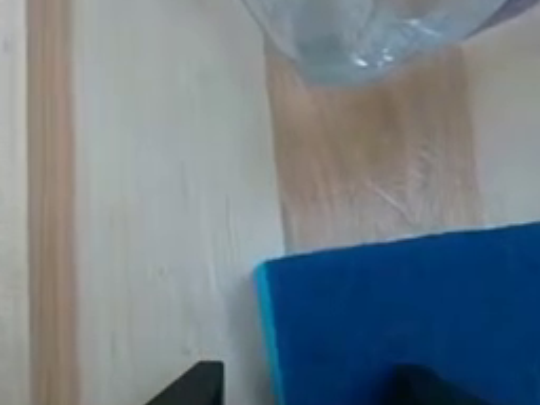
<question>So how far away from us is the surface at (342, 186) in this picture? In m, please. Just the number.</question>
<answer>0.125</answer>
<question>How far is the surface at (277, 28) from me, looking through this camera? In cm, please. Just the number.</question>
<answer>13.1</answer>
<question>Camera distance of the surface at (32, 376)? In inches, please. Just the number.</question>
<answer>4.1</answer>
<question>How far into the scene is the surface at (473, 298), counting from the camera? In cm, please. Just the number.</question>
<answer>11.2</answer>
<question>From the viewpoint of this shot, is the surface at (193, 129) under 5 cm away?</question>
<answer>Nope</answer>
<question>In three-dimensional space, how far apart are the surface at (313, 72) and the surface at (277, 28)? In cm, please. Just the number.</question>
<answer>1.1</answer>
